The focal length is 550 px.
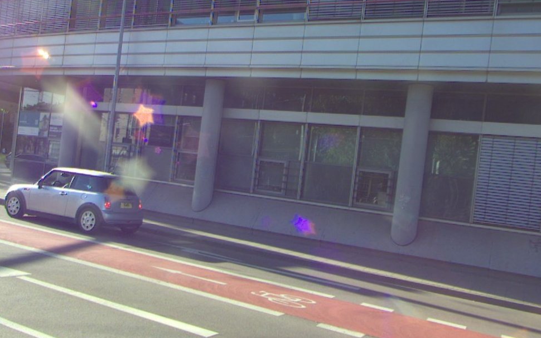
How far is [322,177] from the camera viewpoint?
633 inches

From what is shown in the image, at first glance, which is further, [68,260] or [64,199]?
[64,199]

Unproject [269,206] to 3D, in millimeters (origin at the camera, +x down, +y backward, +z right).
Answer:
(1058, -16217, -53)

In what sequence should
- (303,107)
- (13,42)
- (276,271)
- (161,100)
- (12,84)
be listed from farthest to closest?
(12,84)
(13,42)
(161,100)
(303,107)
(276,271)

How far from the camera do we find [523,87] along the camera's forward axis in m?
13.7

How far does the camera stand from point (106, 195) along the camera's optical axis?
39.5 feet

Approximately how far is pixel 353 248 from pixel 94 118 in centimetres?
1104

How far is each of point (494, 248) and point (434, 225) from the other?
1.46m

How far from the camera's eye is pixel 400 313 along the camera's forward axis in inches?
335

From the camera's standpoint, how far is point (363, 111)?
51.6 feet

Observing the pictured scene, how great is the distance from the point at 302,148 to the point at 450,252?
5014 millimetres

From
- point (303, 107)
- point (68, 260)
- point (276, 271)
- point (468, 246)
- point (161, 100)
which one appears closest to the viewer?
point (68, 260)

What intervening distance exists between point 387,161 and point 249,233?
168 inches

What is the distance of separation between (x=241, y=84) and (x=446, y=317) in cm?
1015

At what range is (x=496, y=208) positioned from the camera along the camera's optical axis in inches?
562

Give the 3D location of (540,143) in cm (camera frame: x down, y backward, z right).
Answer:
(-57, -1402, 631)

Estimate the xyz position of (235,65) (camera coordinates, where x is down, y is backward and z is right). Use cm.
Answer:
(-284, -1582, -103)

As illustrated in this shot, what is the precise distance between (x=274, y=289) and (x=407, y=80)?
7311mm

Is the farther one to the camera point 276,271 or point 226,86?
point 226,86

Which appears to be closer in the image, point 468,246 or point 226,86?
point 468,246

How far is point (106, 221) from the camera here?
11867mm

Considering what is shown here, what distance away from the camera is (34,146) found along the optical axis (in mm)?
22816

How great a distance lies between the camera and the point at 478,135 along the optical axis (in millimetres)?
14433
